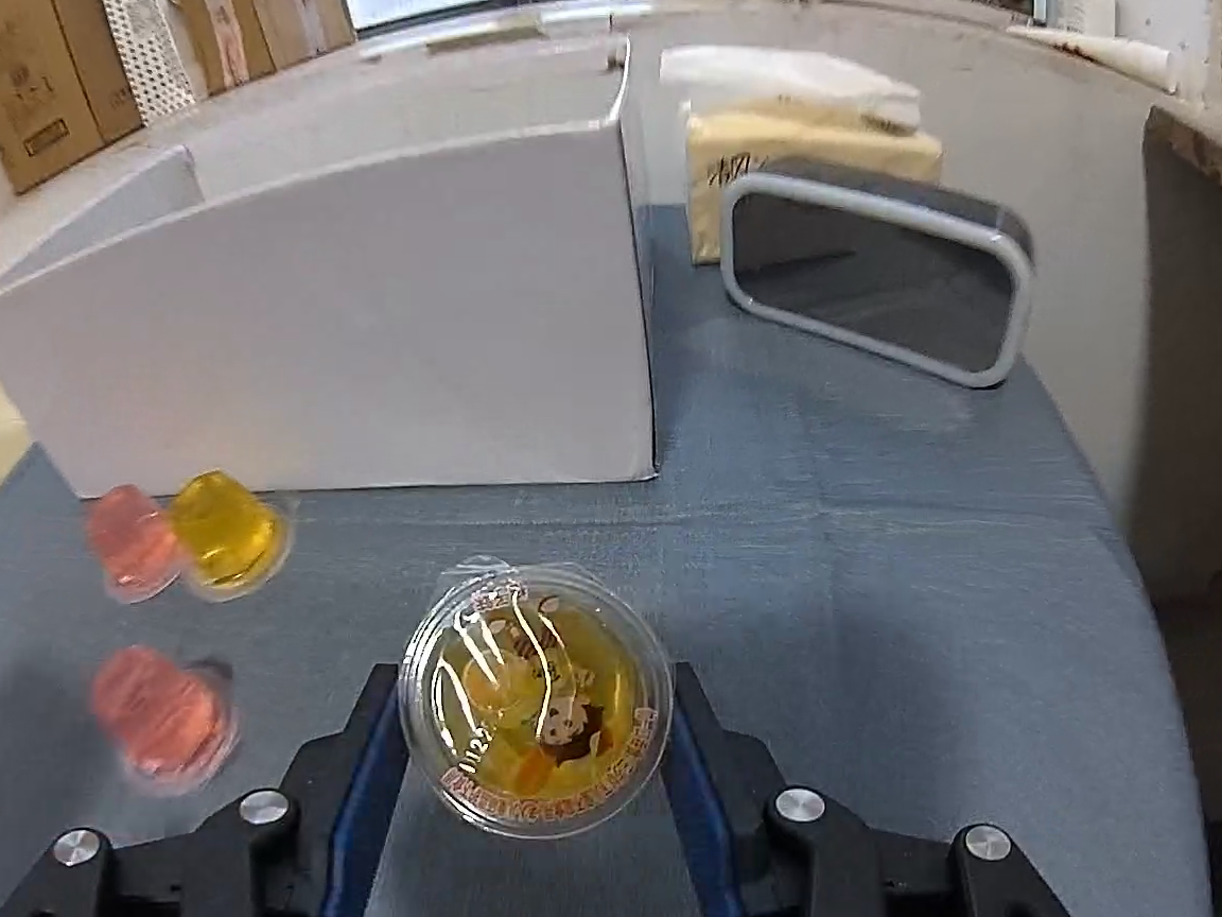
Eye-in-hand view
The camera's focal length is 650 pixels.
### Tell me how wide the yellow jelly cup is. Measure in m.
0.046 meters.

### Estimate how far from the lens the yellow jelly cup is. Measure in m.
0.103 meters.

### How far does the yellow jelly cup at (538,702) sit from the tissue pack at (801,152) in m?
0.285 meters.

